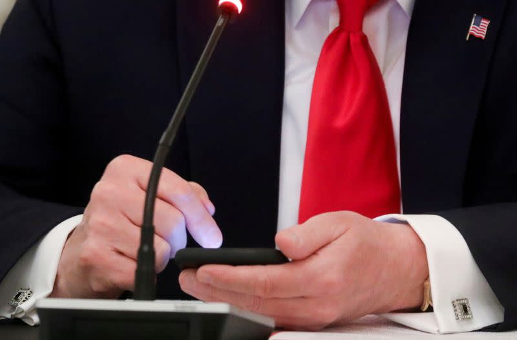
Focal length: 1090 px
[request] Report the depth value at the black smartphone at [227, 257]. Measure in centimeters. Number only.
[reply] 75.2
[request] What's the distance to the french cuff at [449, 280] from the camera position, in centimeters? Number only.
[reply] 85.1
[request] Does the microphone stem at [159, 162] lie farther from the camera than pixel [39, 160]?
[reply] No
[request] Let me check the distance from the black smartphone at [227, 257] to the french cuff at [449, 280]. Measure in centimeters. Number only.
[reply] 19.9
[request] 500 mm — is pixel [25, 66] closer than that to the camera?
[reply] No
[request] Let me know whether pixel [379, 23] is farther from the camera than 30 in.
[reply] Yes
